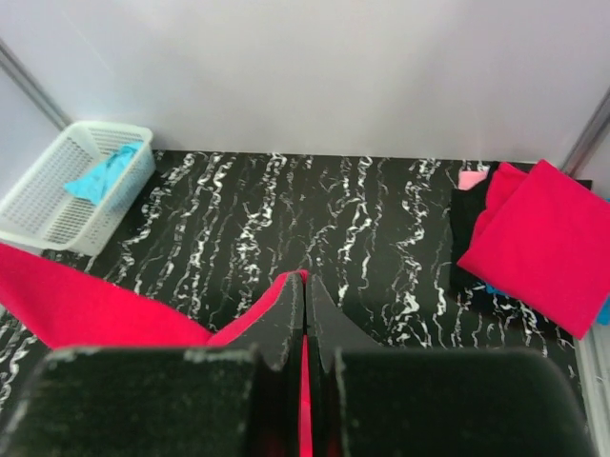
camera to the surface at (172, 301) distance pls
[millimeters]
747
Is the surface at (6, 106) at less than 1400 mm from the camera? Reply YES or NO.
YES
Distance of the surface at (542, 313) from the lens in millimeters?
590
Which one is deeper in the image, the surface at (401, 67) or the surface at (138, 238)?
surface at (138, 238)
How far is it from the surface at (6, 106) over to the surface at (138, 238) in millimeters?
412
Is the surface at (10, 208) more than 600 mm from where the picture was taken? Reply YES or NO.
YES
